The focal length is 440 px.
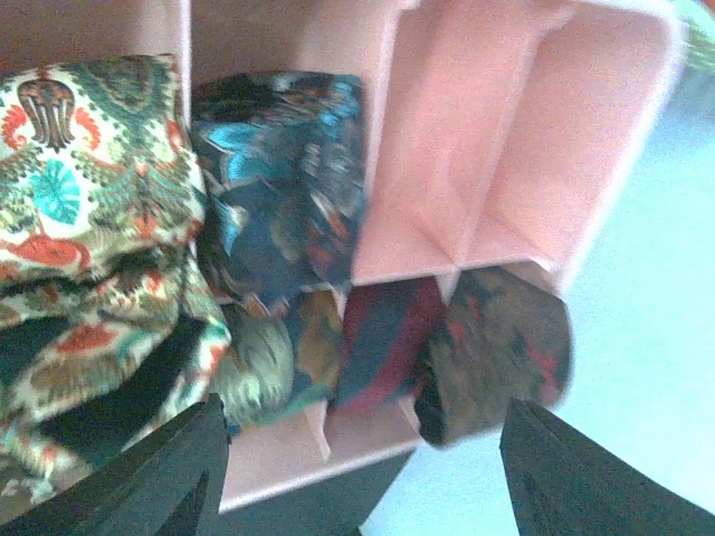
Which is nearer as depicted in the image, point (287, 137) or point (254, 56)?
point (287, 137)

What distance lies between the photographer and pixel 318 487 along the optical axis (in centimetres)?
42.7

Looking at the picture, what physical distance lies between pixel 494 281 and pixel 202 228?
0.149m

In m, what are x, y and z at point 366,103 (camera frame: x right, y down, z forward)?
(0.005, -0.057, 0.149)

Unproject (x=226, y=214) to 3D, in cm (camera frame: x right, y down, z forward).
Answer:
(-3.8, -1.6, 13.2)

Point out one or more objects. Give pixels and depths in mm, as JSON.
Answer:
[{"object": "tray", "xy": [447, 168], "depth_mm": 206}, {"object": "dark floral coil", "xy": [497, 346], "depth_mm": 217}, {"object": "red-navy coil", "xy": [385, 341], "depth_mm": 210}]

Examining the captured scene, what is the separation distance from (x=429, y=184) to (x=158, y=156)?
0.138m

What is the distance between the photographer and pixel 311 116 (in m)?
0.128

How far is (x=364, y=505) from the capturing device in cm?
50.4

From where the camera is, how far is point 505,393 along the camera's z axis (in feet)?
0.708

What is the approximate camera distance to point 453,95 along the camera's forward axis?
0.649ft

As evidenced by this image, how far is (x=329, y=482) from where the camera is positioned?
43.2 cm

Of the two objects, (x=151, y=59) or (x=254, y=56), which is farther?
(x=254, y=56)

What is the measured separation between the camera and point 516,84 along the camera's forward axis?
0.164 metres

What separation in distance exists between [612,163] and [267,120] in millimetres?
157

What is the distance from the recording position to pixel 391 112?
0.722ft

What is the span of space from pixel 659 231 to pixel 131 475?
14.32 inches

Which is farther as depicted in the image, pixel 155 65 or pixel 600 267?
pixel 600 267
